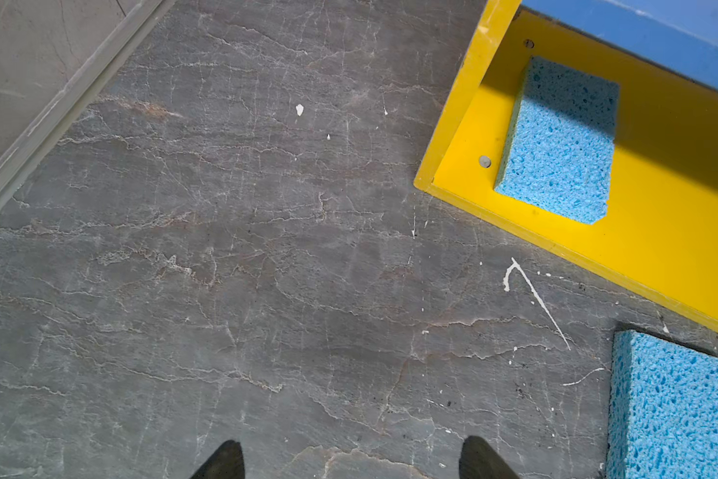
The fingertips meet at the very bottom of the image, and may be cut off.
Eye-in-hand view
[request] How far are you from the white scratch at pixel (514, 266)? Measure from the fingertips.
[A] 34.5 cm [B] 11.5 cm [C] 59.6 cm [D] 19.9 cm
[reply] D
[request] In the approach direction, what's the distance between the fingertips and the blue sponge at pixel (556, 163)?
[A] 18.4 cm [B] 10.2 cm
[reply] A
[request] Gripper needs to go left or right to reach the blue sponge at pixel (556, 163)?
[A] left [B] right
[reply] B
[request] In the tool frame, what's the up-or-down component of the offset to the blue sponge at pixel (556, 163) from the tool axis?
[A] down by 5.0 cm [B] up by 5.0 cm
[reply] B
